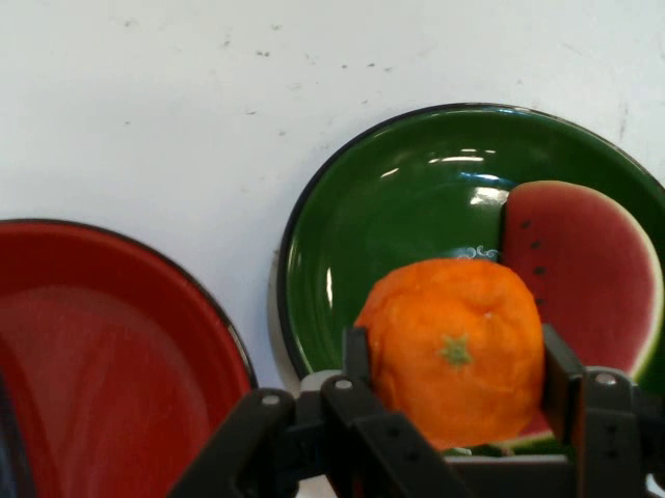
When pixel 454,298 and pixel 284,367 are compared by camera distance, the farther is pixel 284,367.
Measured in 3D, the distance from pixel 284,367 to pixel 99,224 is 5.4 inches.
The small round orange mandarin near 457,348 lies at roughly 6.2 inches from the camera.
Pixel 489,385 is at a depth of 6.2 inches.
